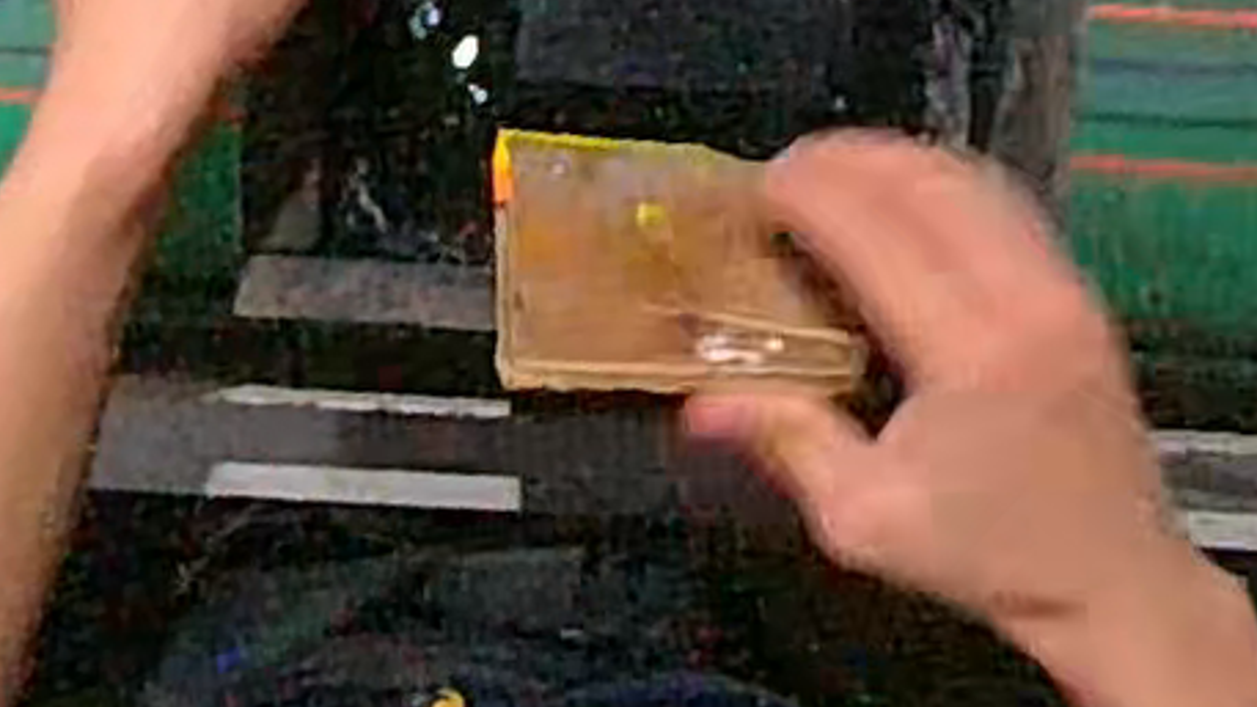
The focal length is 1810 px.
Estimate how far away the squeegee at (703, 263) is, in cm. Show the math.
Edge pixels: (495, 343), (867, 343)
Actual size ≈ 10.8 cm
Size in the image = 867 - 495 = 372 px
Depth = focal length × actual size / size in the image = 1810 × 10.8 / 372 = 52.5 cm
